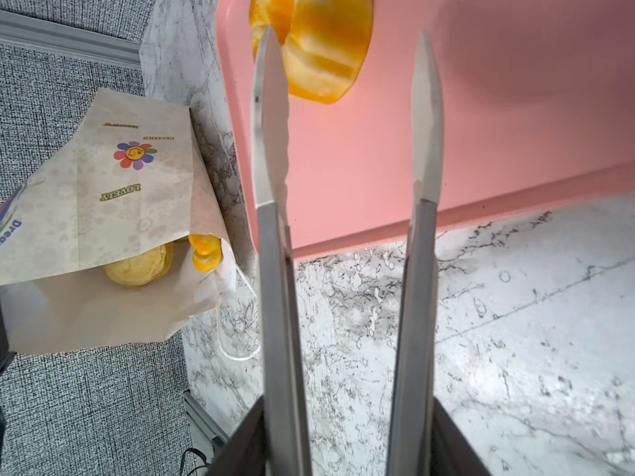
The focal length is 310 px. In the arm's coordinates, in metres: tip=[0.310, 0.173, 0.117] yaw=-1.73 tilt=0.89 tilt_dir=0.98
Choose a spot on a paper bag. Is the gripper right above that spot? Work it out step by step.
Paper bag: pixel (119, 195)
Going straight down, the gripper lands at: (496, 318)
Offset right in the picture ≈ -0.345 m
Offset up in the picture ≈ 0.059 m
Picture right, in the arm's axes = (cos(yaw), sin(yaw)) = (cos(-1.73), sin(-1.73)) = (-0.159, -0.987)
Picture up, in the arm's axes = (-sin(yaw), cos(yaw)) = (0.987, -0.159)
Move = offset right · picture right + offset up · picture up = -0.345 · (-0.159, -0.987) + 0.059 · (0.987, -0.159) = (0.113, 0.331) m
New position = tip + move = (0.310, 0.173) + (0.113, 0.331) = (0.423, 0.504) m
Length of the move = √(0.113² + 0.331²) = 0.350 m
Lined up (within 0.02 m)? 0.350 ≥ 0.02, so no
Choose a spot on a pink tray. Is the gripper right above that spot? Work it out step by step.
Pink tray: pixel (622, 79)
Going straight down, the gripper lands at: (496, 318)
Offset right in the picture ≈ 0.044 m
Offset up in the picture ≈ 0.101 m
Picture right, in the arm's axes = (cos(yaw), sin(yaw)) = (cos(-1.73), sin(-1.73)) = (-0.159, -0.987)
Picture up, in the arm's axes = (-sin(yaw), cos(yaw)) = (0.987, -0.159)
Move = offset right · picture right + offset up · picture up = 0.044 · (-0.159, -0.987) + 0.101 · (0.987, -0.159) = (0.093, -0.059) m
New position = tip + move = (0.310, 0.173) + (0.093, -0.059) = (0.403, 0.114) m
Length of the move = √(0.093² + (-0.059)²) = 0.110 m
Lined up (within 0.02 m)? 0.110 ≥ 0.02, so no
